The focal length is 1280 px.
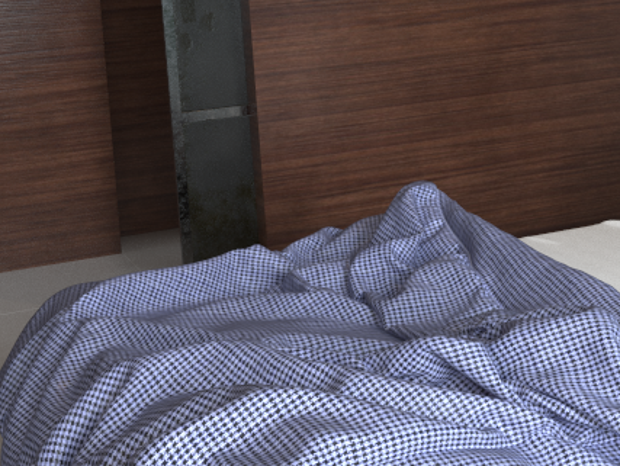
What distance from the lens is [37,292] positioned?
16.2 feet

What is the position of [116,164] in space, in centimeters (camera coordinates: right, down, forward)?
(-85, -30, 566)

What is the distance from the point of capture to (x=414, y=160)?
14.7 ft

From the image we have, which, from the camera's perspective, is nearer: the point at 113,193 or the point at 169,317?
the point at 169,317

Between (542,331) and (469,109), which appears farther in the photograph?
(469,109)

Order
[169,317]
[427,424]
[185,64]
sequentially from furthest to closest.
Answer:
[185,64] → [169,317] → [427,424]

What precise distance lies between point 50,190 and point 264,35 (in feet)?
4.91

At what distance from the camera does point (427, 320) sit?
2.56 metres

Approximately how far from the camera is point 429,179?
178 inches

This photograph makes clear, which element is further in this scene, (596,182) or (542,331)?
(596,182)

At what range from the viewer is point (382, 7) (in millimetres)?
4321

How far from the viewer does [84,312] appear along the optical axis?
263 cm

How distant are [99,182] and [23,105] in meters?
0.45

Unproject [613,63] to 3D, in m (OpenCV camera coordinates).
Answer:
(1.12, -0.62, 4.69)

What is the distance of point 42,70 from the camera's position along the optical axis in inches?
203

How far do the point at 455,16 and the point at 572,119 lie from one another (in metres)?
0.62

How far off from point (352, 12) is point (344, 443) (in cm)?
270

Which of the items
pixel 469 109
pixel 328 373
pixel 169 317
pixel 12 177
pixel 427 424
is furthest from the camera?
pixel 12 177

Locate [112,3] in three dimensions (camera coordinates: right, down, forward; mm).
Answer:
(-860, -992, 5510)

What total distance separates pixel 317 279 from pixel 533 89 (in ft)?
6.74

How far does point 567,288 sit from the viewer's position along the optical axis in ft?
7.93

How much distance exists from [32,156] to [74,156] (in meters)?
0.17

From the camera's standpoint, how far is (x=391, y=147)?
443cm
